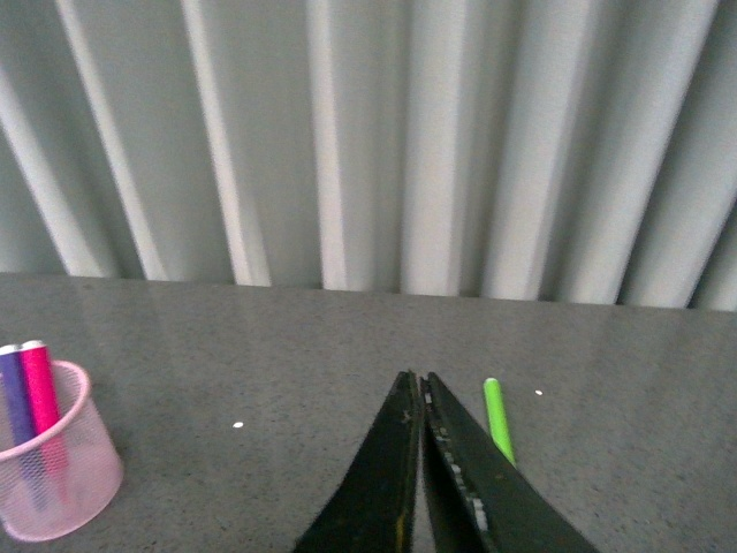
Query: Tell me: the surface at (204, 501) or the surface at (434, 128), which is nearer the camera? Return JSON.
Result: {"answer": "surface at (204, 501)"}
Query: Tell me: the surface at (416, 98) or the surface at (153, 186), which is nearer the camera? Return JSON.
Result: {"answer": "surface at (416, 98)"}
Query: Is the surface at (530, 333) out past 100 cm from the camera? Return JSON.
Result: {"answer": false}
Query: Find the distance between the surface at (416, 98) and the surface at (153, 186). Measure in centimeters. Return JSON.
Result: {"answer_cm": 34.4}
